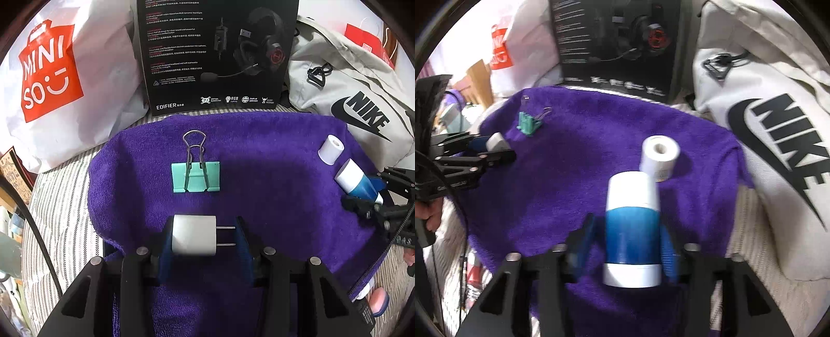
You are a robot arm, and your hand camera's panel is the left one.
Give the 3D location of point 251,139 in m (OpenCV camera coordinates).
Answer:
(0.054, -0.046, 0.174)

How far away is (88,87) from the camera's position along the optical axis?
103 mm

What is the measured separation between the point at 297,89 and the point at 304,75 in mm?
30

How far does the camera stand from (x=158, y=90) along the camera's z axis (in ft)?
0.597

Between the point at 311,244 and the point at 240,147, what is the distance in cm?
12.6

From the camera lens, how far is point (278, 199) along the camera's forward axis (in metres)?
0.138

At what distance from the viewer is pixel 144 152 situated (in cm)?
14.7

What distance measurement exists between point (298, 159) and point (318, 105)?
5.15 inches

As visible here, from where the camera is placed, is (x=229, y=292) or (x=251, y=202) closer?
(x=229, y=292)

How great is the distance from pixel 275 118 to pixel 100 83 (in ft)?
0.659

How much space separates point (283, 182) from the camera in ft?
0.489

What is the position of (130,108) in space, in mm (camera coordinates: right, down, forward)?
(-99, -95, 180)

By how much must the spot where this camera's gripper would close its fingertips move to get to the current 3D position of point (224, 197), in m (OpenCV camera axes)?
(0.017, -0.020, 0.008)

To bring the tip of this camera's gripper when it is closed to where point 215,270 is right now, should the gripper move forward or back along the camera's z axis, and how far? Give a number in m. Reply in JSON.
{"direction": "back", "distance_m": 0.027}

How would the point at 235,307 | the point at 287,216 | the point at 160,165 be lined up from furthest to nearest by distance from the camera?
the point at 160,165, the point at 287,216, the point at 235,307

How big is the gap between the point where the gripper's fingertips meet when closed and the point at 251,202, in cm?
4.4

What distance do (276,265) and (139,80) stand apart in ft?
0.765

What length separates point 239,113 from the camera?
162 mm

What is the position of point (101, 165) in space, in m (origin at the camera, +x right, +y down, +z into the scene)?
(-0.092, -0.013, 0.120)

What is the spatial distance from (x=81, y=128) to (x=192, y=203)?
14.9cm

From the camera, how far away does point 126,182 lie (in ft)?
0.407

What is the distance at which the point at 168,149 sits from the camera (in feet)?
0.508

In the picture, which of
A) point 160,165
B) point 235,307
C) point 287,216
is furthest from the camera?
point 160,165

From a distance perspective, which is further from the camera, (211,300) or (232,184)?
(232,184)

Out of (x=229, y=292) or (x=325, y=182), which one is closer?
(x=229, y=292)

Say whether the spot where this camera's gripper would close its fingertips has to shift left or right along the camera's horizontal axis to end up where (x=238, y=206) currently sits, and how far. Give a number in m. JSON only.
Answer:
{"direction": "right", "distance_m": 0.029}

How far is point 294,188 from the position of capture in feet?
0.478
